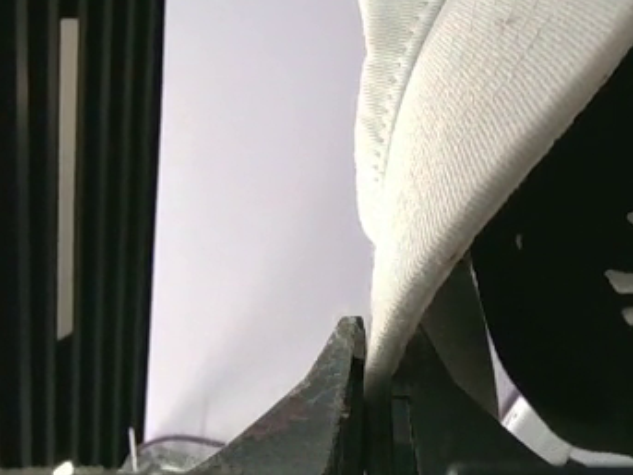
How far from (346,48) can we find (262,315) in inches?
14.46

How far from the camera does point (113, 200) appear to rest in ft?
9.596

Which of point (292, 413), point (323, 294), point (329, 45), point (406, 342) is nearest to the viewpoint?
point (292, 413)

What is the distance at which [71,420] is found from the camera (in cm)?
294.2

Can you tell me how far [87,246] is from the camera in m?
2.836

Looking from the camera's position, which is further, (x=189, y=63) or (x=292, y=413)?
(x=189, y=63)

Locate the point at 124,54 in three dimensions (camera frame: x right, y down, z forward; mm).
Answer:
(-711, -685, 2789)

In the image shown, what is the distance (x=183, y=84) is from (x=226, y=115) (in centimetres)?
6.9

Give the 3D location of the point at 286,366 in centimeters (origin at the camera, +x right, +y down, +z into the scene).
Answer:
(-3.7, 17.3, 99.1)

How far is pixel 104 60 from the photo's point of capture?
268.5 centimetres

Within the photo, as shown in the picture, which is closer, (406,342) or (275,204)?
(406,342)

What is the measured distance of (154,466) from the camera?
1075mm

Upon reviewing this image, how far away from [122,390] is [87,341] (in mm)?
406

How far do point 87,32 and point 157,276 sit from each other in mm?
1807

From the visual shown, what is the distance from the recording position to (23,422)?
267.1 centimetres

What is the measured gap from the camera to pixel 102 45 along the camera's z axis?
2.654m

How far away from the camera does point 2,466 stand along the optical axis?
261.8 centimetres

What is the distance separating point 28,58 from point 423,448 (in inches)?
98.70

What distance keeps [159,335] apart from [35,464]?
6.642 feet

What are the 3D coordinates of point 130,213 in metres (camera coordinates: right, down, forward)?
(-0.748, -0.099, 3.050)

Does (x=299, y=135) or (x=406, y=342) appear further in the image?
(x=299, y=135)

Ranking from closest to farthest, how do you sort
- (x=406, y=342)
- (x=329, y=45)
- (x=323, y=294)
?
1. (x=406, y=342)
2. (x=329, y=45)
3. (x=323, y=294)

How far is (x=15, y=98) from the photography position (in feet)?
7.661
